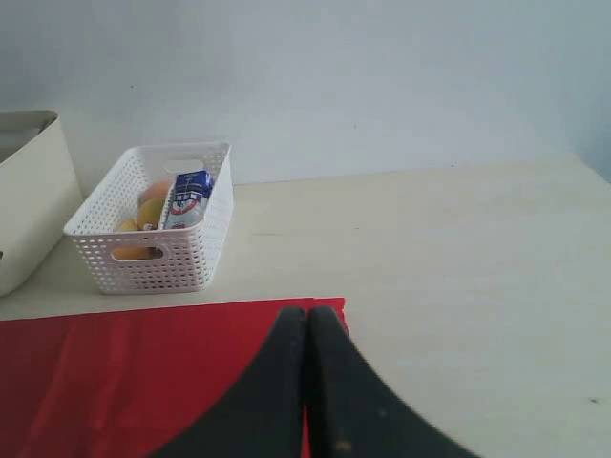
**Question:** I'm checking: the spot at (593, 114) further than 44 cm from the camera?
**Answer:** yes

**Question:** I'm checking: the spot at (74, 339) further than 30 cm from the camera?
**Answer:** yes

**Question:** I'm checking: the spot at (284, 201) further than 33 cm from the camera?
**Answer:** yes

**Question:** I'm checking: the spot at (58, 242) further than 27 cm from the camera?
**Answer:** yes

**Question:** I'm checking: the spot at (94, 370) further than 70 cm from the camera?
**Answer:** no

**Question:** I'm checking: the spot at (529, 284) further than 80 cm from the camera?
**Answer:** no

